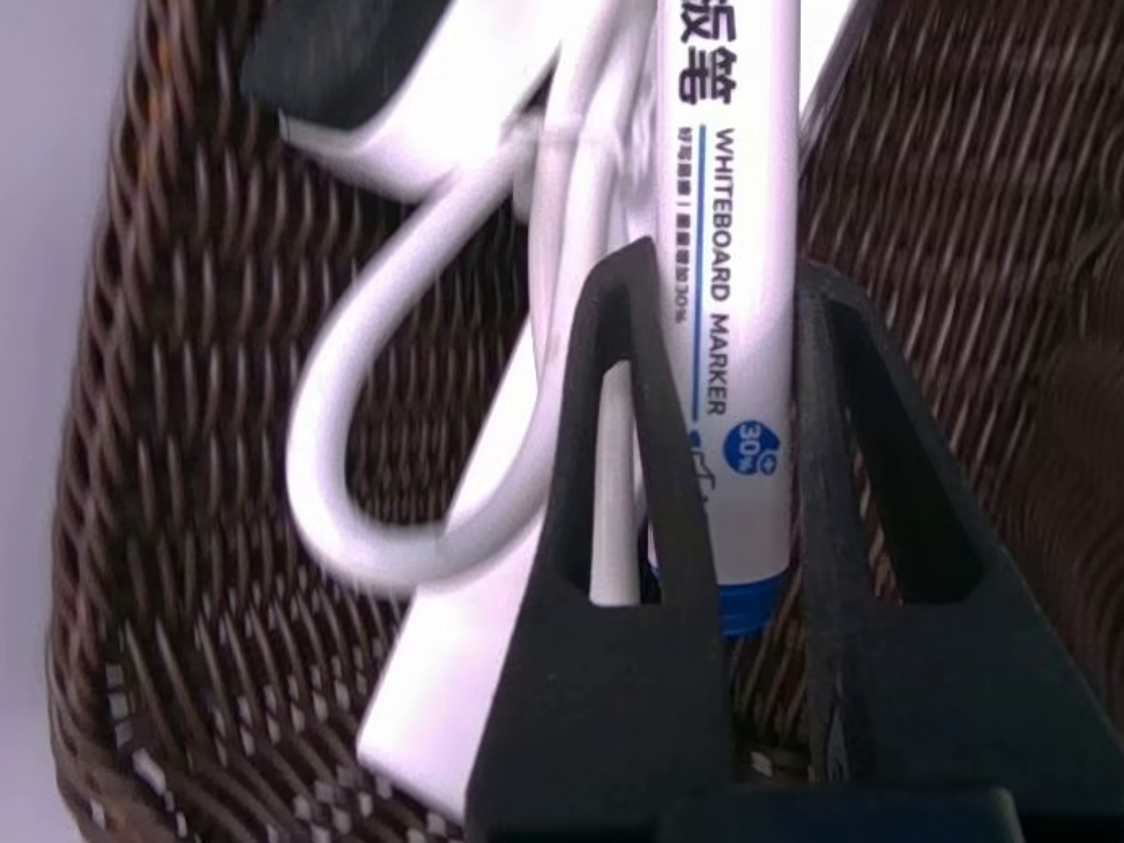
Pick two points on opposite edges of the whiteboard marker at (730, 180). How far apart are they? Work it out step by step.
Physical span: about 1.5 cm
Edge pixels: (668, 180), (796, 181)
Span in the image = sqrt((796 - 668)^2 + (181 - 180)^2) = 128 px
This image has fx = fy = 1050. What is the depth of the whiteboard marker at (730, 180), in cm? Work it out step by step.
Distance from the camera = focal length * physical span / span in the image = 1050 * 1.5 / 128 = 12.3 cm
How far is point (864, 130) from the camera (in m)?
0.226
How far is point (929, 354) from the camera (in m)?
0.223
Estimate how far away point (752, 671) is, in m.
0.237
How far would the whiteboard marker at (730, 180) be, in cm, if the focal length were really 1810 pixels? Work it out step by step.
Distance from the camera = focal length * physical span / span in the image = 1810 * 1.5 / 128 = 21.2 cm
